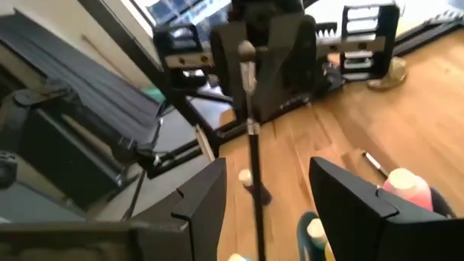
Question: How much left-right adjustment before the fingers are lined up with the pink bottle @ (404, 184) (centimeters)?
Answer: Should be 16.0 centimetres right.

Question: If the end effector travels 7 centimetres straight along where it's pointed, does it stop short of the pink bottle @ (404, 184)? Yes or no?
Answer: Yes

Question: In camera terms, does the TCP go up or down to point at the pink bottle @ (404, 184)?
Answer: That's a move down.

